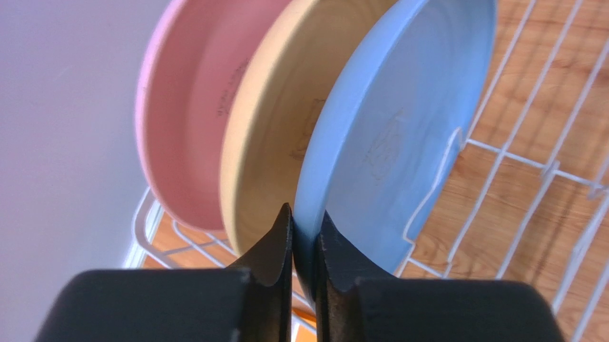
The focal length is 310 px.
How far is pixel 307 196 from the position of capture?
103mm

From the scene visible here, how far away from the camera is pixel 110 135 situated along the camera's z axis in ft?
1.167

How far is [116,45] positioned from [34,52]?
0.075 m

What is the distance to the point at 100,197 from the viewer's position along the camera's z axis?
36.6cm

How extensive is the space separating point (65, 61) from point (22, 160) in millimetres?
103

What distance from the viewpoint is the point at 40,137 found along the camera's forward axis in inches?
11.70

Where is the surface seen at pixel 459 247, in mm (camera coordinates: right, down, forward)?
(129, 63, 263)

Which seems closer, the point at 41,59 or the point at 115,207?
the point at 41,59

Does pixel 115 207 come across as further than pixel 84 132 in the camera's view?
Yes

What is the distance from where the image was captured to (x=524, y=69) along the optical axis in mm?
273

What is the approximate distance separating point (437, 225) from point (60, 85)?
38.2 cm

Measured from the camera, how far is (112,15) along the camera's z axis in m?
0.320

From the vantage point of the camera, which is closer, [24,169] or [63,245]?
[24,169]

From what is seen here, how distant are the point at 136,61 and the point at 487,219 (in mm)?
402

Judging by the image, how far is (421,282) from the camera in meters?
0.034

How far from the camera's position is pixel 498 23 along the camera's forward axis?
287 mm

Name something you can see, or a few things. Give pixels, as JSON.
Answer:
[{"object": "light blue plate", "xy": [401, 121]}, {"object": "white wire dish rack", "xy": [512, 158]}, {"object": "cream-yellow plate", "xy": [271, 121]}, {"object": "pink plate", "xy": [182, 107]}]

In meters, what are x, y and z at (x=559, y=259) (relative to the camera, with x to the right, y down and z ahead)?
(0.197, 0.067, 0.240)
